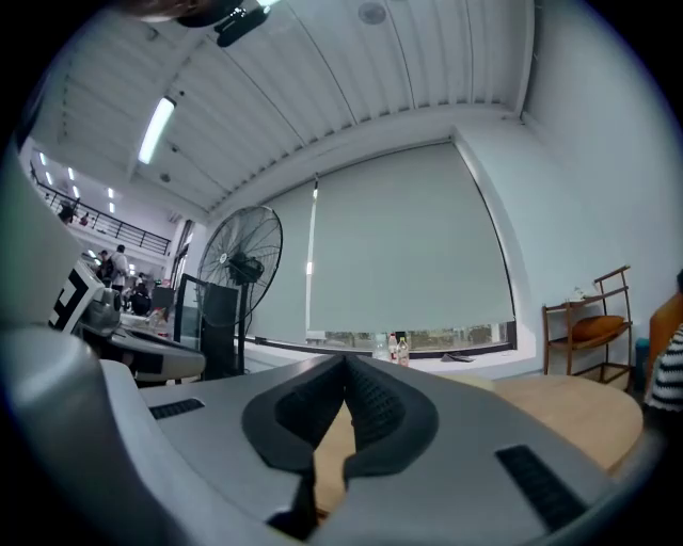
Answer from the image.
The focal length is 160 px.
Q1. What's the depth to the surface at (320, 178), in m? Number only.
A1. 2.16

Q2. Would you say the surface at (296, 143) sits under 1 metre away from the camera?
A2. No

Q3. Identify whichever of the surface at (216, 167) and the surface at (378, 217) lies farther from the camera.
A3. surface at (216, 167)

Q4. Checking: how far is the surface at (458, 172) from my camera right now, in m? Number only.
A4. 1.37

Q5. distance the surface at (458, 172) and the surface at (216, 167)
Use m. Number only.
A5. 3.67

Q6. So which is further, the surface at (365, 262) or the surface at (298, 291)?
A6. surface at (298, 291)

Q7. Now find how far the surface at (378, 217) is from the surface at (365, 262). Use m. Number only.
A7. 0.52

